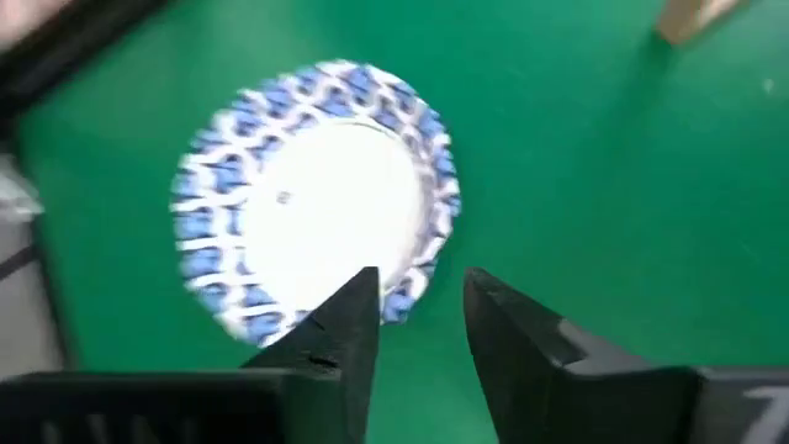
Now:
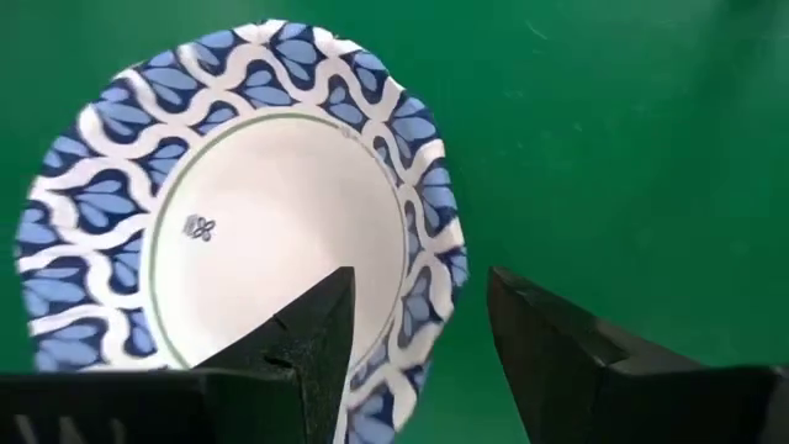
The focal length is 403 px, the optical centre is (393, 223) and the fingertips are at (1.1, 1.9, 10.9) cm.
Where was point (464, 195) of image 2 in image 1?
[461, 180]
